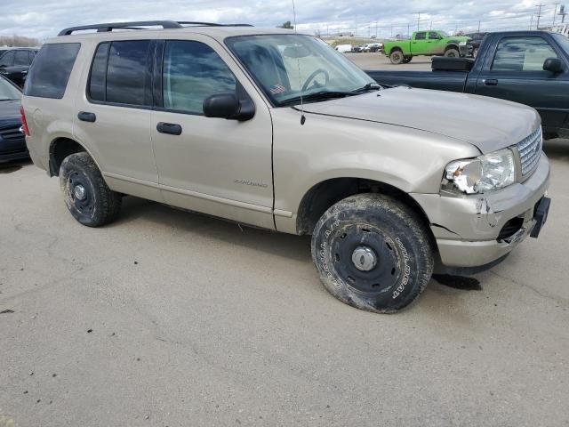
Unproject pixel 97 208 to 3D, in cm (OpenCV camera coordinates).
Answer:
(-183, -5, 488)

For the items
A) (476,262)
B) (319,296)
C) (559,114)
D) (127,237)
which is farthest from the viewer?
(559,114)

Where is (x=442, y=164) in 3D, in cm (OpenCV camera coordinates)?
(88, -27, 278)

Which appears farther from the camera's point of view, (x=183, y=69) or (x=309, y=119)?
(x=183, y=69)

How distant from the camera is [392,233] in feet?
10.0

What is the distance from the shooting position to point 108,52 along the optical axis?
441cm

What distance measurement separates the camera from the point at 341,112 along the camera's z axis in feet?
10.7

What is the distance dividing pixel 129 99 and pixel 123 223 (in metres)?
1.48

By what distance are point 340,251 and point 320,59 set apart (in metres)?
1.75

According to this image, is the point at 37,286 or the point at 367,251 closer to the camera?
the point at 367,251

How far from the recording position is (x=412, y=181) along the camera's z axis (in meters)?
2.87

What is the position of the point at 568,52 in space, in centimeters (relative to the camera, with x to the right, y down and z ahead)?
(382, -217, 672)

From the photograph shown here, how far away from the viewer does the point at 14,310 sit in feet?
11.5

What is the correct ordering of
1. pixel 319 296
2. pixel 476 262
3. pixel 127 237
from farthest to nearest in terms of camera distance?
pixel 127 237, pixel 319 296, pixel 476 262

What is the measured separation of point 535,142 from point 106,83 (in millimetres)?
3507

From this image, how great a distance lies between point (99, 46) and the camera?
177 inches

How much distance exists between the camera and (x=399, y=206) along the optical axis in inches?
122

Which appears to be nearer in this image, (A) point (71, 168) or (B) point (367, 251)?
(B) point (367, 251)

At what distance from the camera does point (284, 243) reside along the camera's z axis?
449cm

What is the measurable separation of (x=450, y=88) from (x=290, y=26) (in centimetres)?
351

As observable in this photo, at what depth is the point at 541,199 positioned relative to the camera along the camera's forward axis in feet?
11.0

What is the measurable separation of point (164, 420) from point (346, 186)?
1857mm

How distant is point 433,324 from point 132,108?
2.89m
